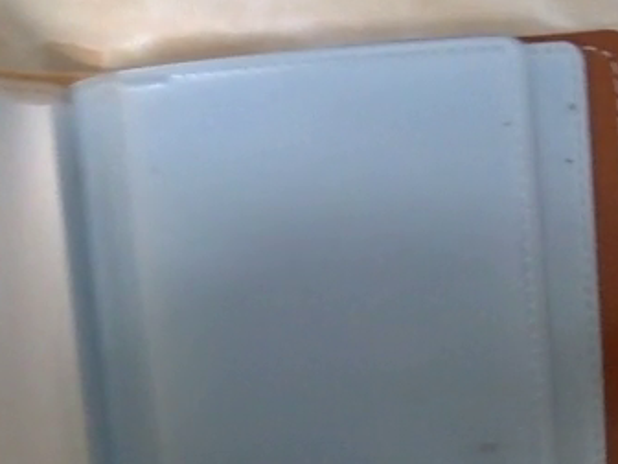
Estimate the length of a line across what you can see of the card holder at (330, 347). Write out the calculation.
Physical span ≈ 7.4 cm
Edge pixels: (89, 414), (600, 375)
Span in the image = √((600 − 89)² + (414 − 375)²) = 512 px
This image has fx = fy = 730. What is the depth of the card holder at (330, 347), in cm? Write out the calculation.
Depth = focal length × physical span ÷ span in the image = 730 × 7.4 ÷ 512 = 10.6 cm
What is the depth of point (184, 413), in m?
0.103
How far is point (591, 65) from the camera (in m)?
0.107
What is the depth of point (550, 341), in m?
0.102
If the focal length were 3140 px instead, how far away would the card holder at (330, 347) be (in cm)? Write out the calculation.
Depth = focal length × physical span ÷ span in the image = 3140 × 7.4 ÷ 512 = 45.4 cm
